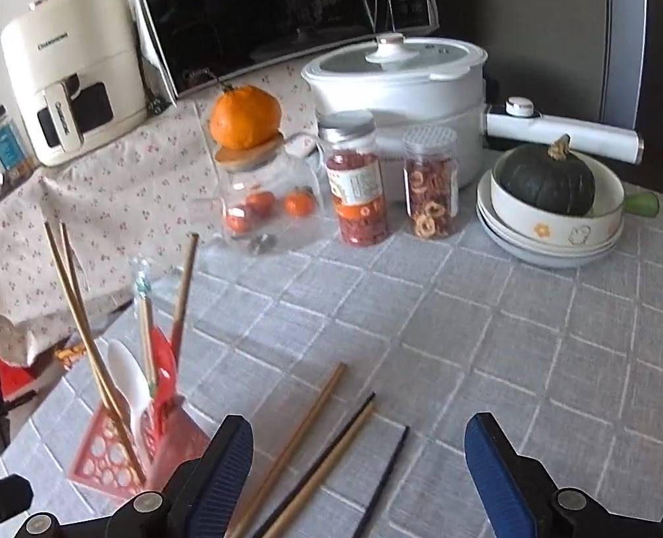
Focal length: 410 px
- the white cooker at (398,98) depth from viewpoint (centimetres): 40.2
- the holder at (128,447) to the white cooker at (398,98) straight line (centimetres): 40.9
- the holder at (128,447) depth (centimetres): 25.1
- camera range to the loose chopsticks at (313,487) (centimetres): 26.6
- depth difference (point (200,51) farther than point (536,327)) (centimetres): 18.5
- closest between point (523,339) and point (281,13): point (523,339)
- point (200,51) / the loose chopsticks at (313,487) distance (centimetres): 57.4
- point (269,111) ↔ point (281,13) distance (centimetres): 25.6
